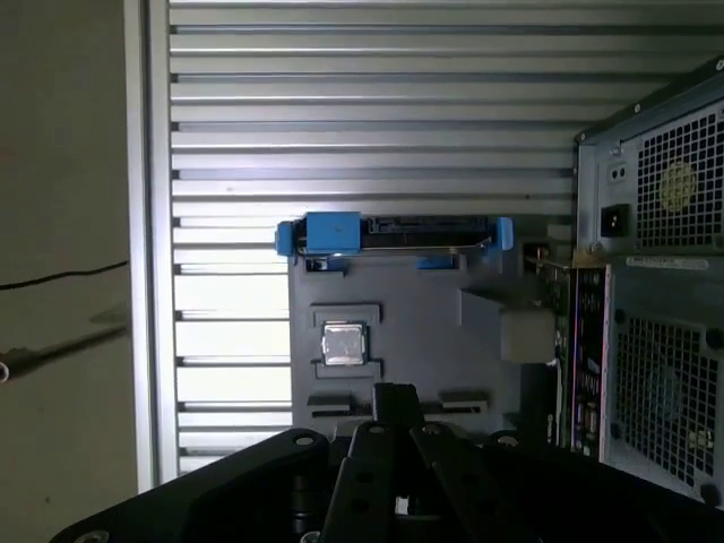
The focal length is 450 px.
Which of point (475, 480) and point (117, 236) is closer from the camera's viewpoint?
point (475, 480)

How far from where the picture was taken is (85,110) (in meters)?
1.14

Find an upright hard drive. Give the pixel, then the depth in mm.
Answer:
(423, 231), 222 mm

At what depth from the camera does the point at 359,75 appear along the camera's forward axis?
369 millimetres

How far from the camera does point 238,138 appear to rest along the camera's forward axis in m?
0.37

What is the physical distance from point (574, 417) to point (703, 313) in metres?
0.17

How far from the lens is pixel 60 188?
3.766 ft

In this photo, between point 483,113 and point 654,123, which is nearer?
point 654,123

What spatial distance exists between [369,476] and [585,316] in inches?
12.34

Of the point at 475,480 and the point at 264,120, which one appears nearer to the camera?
the point at 475,480

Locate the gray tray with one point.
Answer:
(430,328)

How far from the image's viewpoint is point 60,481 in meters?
1.19

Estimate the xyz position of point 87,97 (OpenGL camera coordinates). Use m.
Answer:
(-0.708, 0.461, -1.138)

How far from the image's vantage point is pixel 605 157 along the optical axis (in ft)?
1.15

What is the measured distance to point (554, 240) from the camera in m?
0.38

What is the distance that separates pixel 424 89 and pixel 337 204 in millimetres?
119

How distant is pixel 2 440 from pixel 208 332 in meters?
1.22

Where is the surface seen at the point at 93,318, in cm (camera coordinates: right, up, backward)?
(-70.5, -10.9, -115.9)

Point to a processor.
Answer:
(345, 344)

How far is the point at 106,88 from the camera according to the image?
1136mm

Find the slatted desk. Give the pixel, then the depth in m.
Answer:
[373,103], 0.370 m
